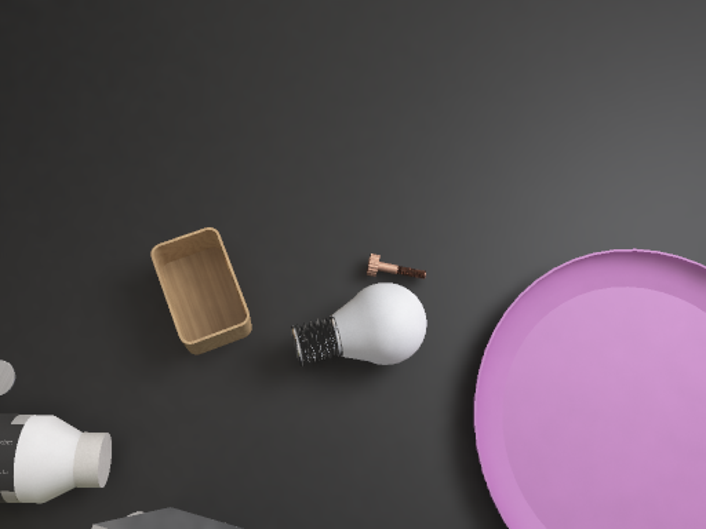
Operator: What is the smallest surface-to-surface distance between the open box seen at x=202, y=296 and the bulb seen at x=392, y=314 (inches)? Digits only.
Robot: 1.0
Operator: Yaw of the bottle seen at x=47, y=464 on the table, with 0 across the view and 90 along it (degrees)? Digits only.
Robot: 1
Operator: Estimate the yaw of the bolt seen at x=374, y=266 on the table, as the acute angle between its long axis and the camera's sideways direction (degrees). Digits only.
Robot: 10
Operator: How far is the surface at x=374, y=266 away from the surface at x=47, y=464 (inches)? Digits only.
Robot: 8.7
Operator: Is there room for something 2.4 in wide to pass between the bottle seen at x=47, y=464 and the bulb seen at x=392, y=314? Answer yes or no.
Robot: Yes
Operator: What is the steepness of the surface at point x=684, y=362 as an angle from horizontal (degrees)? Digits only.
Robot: 0
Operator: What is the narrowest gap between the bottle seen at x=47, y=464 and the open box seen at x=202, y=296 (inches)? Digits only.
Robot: 2.5
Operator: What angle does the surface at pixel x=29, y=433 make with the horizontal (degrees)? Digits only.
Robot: 33
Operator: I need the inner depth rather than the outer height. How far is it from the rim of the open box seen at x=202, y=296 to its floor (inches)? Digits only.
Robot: 1.4
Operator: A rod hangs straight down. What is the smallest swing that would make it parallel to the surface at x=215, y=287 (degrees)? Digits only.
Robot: 90
